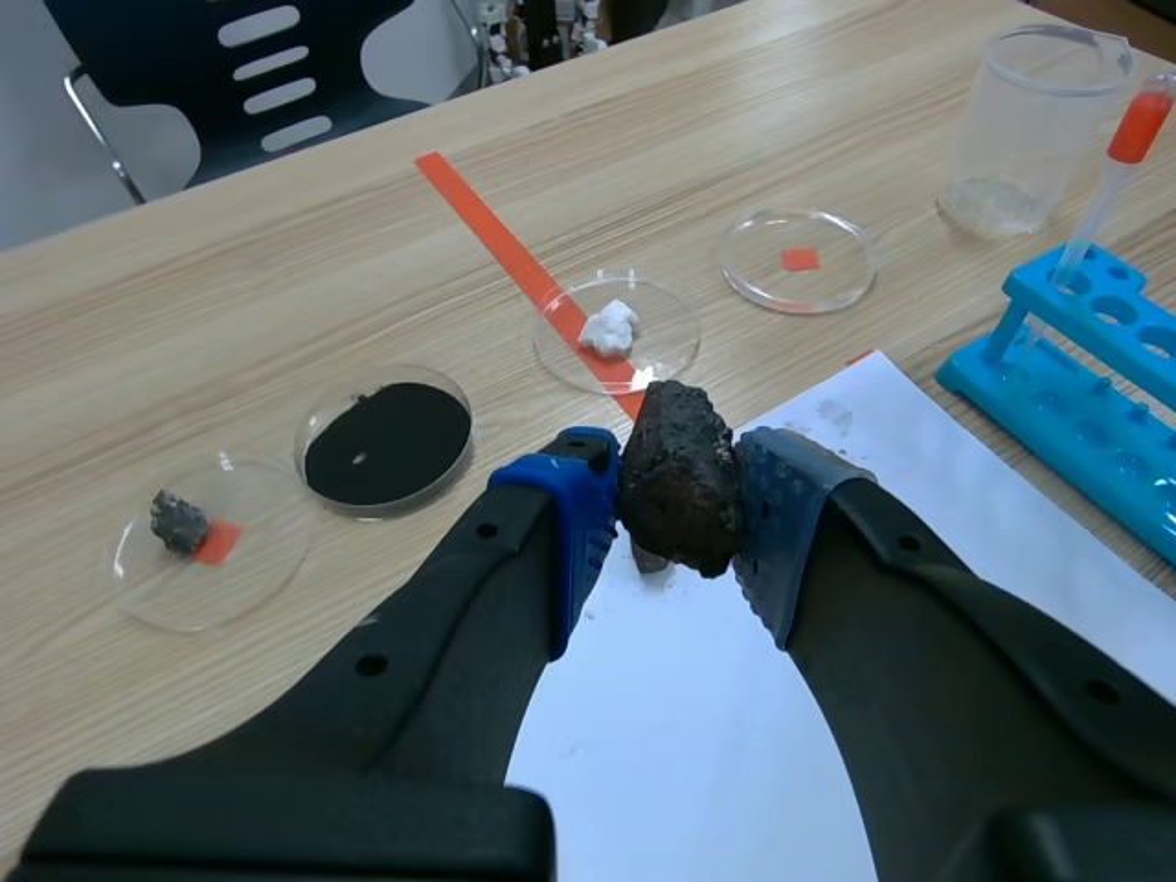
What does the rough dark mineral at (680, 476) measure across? Around 1 in across.
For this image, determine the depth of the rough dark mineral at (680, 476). Close to 5 in.
